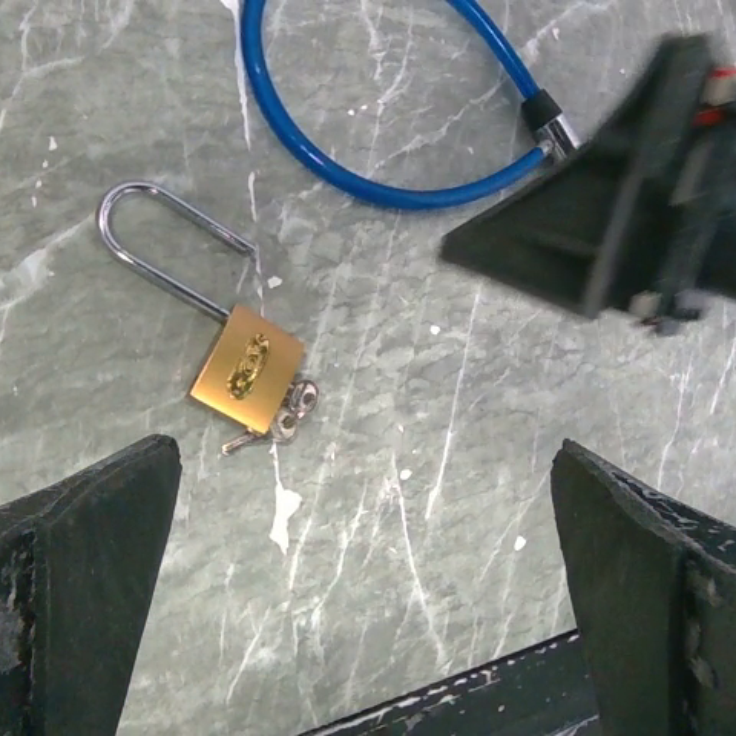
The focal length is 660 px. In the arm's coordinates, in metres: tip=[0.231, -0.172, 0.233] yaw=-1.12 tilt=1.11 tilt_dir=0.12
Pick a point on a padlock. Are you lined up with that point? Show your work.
Padlock: at (255, 359)
Where the gripper would land if lowered straight down: (140, 449)
Offset right in the picture ≈ 0.051 m
Offset up in the picture ≈ 0.049 m
Picture right, in the arm's axes = (cos(yaw), sin(yaw)) = (cos(-1.12), sin(-1.12)) = (0.436, -0.900)
Picture up, in the arm's axes = (-sin(yaw), cos(yaw)) = (0.900, 0.436)
Move = offset right * picture right + offset up * picture up = 0.051 * (0.436, -0.900) + 0.049 * (0.900, 0.436) = (0.066, -0.025) m
Goal = tip + move = (0.231, -0.172) + (0.066, -0.025) = (0.297, -0.197) m
Distance to move = sqrt(0.066^2 + (-0.025)^2) = 0.071 m
Lined up (within 0.02 m)? 0.071 >= 0.02, so no
